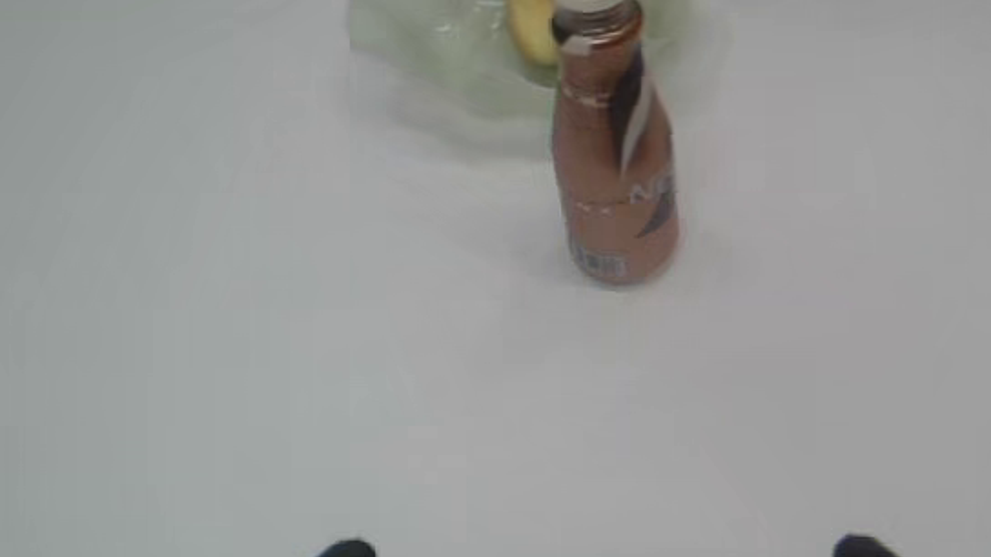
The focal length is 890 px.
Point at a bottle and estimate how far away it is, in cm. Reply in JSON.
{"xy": [612, 128], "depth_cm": 39.1}
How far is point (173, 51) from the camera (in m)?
0.652
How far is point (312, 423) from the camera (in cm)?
43.5
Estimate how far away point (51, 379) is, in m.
0.468
